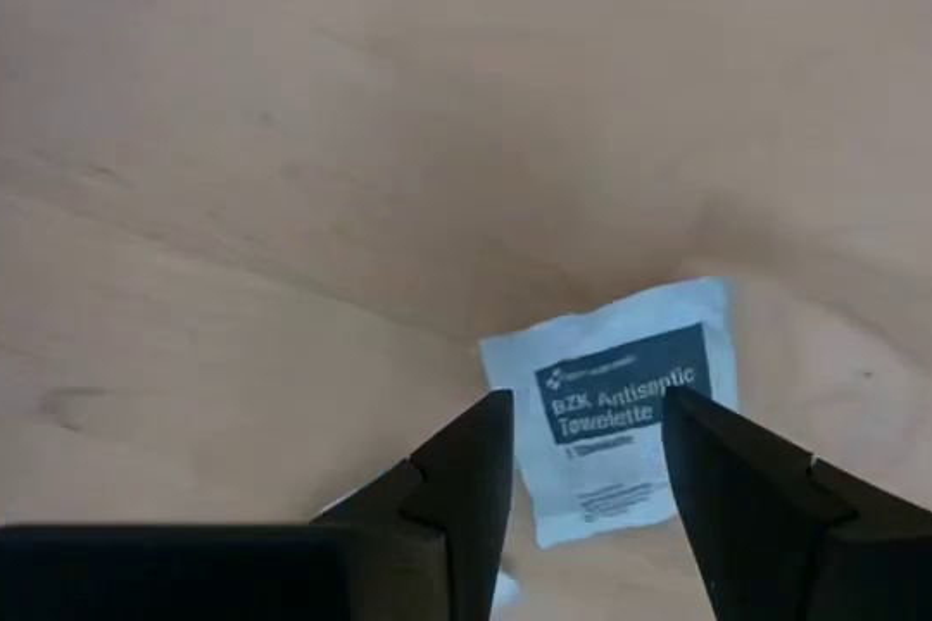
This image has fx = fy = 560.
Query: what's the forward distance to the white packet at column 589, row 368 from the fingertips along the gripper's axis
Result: 0.011 metres.
